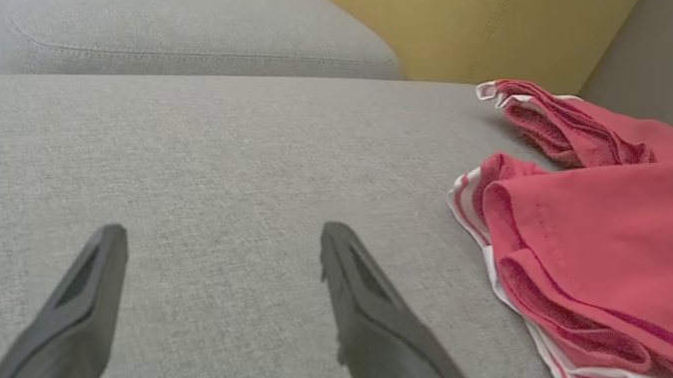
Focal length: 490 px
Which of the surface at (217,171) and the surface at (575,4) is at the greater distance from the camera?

surface at (575,4)

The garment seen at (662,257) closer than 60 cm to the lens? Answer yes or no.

yes

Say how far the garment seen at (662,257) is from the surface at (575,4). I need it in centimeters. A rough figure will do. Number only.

59

